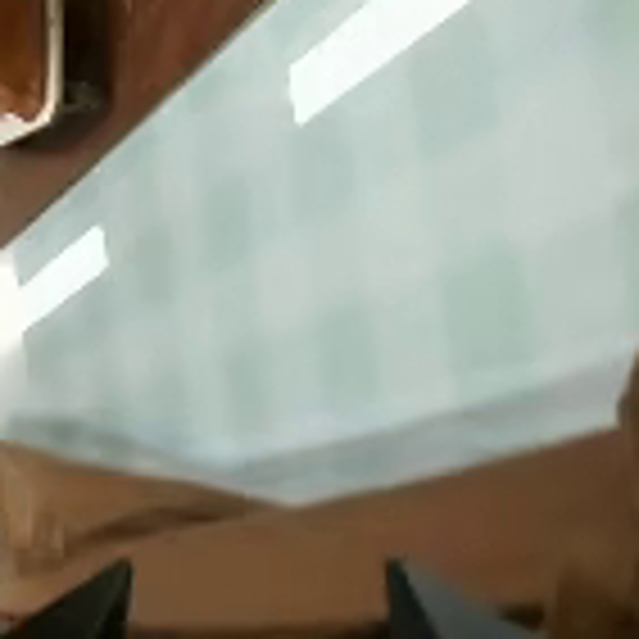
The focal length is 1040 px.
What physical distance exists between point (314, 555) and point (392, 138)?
0.155 m

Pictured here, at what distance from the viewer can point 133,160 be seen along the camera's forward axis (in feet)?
1.822

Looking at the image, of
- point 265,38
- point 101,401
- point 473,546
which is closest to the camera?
point 473,546

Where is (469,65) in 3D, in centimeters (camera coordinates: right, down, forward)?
(4.9, -8.3, 35.2)

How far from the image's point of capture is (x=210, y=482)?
503 mm

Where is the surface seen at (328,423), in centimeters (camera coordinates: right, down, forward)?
(0.4, 4.3, 42.3)

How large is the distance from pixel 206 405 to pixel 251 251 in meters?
0.086

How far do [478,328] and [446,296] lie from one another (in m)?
0.018

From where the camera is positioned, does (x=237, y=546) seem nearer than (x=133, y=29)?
Yes

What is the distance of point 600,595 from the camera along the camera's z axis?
0.961ft

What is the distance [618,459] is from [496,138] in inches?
4.44

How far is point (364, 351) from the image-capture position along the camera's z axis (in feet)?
1.321

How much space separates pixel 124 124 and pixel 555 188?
30.9 cm

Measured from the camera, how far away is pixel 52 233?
65.6 cm

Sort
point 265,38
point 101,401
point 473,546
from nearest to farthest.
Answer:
point 473,546 → point 265,38 → point 101,401

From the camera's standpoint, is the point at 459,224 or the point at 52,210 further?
the point at 52,210

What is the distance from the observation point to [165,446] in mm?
540

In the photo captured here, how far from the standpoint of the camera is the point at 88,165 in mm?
610

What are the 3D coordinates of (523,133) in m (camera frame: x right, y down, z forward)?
(0.063, -0.058, 0.334)

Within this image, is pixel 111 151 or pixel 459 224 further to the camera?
pixel 111 151

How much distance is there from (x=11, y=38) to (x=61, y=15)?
0.112 ft

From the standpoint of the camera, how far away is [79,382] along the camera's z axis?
0.630m

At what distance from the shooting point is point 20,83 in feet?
2.069
